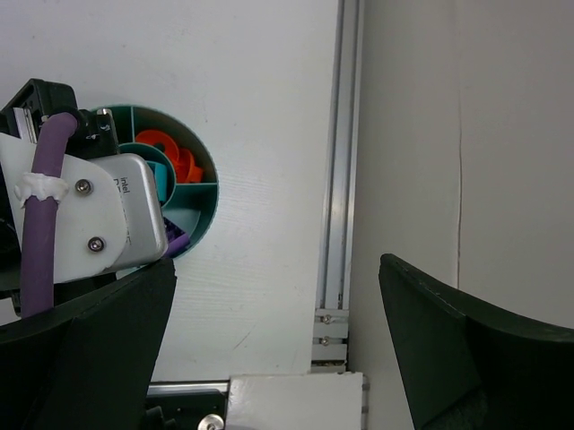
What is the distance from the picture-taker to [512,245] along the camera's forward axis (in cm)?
35.1

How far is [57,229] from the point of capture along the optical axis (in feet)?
0.40

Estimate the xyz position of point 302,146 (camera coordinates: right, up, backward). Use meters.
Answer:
(0.019, 0.099, -0.492)

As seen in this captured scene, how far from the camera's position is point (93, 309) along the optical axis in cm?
8.9

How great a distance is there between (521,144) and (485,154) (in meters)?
0.04

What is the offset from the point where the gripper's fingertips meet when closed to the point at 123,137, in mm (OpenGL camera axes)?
(-160, 99, -203)

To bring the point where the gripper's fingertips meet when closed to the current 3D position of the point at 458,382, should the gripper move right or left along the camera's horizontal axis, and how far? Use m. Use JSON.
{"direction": "right", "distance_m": 0.044}

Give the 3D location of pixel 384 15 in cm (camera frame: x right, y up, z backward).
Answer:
(15.6, 33.0, -57.4)

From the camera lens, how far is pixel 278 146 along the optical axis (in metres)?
0.48

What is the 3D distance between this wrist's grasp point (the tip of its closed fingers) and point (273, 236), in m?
0.31

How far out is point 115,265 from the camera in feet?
0.41

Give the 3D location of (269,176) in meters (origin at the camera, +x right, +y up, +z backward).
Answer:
(-0.025, 0.053, -0.466)

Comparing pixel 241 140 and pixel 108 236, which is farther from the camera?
pixel 241 140

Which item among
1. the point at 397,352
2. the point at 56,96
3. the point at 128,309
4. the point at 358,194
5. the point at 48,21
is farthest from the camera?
the point at 358,194

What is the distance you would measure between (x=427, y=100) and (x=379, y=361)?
355 mm

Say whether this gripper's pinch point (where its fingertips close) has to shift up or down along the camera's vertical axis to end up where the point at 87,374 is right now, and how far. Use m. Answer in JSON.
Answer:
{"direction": "down", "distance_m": 0.018}

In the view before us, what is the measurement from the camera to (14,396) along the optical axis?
0.206ft

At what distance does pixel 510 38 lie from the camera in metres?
0.38

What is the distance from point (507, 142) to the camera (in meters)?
0.37

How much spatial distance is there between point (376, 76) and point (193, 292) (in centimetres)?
42.7

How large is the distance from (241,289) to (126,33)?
13.03 inches

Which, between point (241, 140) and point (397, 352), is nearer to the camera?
point (397, 352)

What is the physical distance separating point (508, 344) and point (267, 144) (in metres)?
0.43

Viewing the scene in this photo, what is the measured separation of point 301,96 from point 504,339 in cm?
47.9

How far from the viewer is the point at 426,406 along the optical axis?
0.10 meters

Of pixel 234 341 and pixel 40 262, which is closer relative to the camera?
pixel 40 262

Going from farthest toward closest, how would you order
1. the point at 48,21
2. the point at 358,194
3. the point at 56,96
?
the point at 358,194 > the point at 48,21 > the point at 56,96
